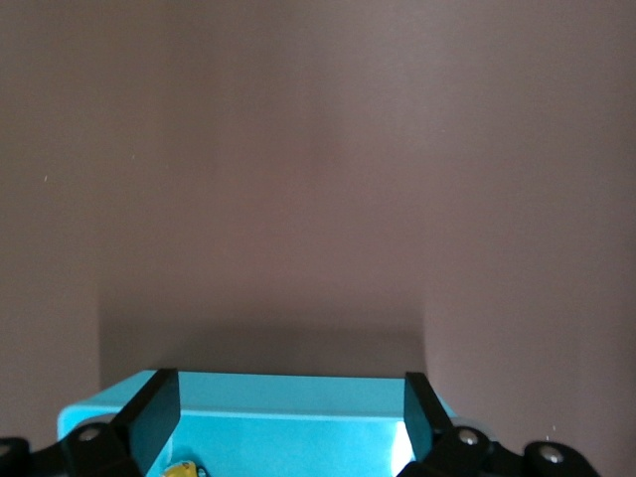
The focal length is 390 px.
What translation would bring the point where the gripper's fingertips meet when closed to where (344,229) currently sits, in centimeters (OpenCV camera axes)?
(3.4, -7.1, 21.7)

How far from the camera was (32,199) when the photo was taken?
1.294 ft

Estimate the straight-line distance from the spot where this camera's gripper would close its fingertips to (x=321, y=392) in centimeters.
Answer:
17.3

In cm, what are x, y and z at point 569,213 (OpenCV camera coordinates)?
(24.2, -2.6, 37.0)

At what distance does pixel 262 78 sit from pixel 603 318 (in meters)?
0.410

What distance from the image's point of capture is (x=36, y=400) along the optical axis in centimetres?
40.3

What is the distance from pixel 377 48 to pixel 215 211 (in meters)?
0.226

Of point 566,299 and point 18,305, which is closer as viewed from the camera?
point 566,299

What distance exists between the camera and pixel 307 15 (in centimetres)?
37.4

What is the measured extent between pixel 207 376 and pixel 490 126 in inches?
14.04

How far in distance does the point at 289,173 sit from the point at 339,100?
8.6 centimetres

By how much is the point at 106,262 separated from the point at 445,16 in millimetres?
417

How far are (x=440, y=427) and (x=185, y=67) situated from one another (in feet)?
1.285

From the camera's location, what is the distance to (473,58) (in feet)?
1.209

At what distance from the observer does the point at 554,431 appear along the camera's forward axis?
0.380 metres

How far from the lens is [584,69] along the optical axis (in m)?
0.364

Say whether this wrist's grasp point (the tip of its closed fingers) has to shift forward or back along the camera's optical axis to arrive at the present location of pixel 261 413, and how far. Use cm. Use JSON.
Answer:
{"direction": "forward", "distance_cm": 10.2}

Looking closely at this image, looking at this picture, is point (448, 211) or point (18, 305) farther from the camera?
point (18, 305)

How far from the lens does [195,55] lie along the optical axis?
38.0cm

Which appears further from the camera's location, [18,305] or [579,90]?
[18,305]

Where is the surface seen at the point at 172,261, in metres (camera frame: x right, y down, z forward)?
(-0.151, 0.022, 0.390)

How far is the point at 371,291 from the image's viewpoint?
38.2cm

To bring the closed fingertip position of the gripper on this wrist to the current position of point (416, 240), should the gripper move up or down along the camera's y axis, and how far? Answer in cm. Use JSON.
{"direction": "up", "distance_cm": 5.9}

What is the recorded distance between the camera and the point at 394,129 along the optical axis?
375mm

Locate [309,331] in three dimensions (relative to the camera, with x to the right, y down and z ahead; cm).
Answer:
(-1.1, 9.2, 38.7)
